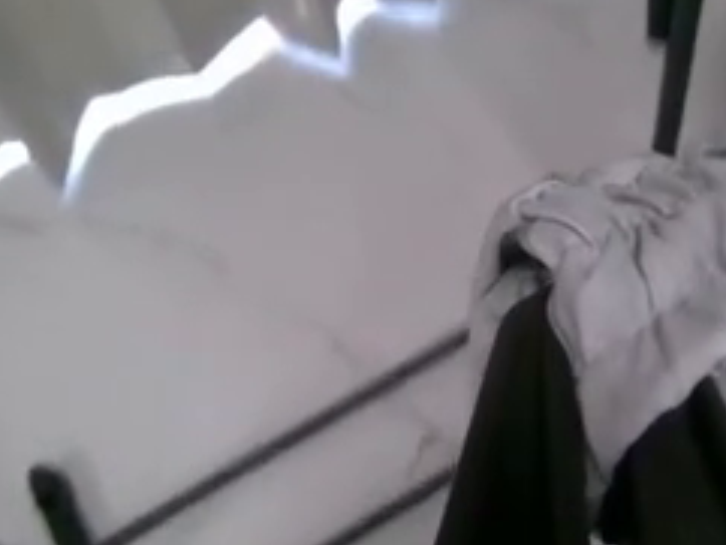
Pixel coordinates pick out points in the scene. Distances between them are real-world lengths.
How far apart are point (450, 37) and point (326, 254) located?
0.41 m

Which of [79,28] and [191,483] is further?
[79,28]

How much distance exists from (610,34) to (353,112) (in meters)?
0.39

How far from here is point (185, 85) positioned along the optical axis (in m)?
1.48

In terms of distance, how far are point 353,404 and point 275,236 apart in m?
0.28

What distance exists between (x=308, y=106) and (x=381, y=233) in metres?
0.25

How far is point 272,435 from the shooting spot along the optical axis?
1.19 m

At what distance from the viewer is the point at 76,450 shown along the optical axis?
122.3 centimetres

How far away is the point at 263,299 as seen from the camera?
1.29 metres

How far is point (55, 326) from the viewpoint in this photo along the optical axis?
4.331ft

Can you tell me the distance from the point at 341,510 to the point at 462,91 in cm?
63.3

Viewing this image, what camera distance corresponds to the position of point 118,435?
122.2cm

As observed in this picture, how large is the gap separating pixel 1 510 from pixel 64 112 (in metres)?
0.55

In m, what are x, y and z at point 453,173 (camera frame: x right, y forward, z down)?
(0.128, 1.343, -0.135)

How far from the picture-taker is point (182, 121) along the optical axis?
1468 millimetres

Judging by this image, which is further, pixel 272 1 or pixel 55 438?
pixel 272 1

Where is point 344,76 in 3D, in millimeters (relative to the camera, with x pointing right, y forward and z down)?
(-19, 1467, -285)

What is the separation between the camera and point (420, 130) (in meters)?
1.39

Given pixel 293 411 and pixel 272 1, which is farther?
pixel 272 1

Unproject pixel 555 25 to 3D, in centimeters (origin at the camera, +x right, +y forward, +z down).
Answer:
(29.1, 145.6, -36.8)

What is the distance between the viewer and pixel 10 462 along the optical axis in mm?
1229
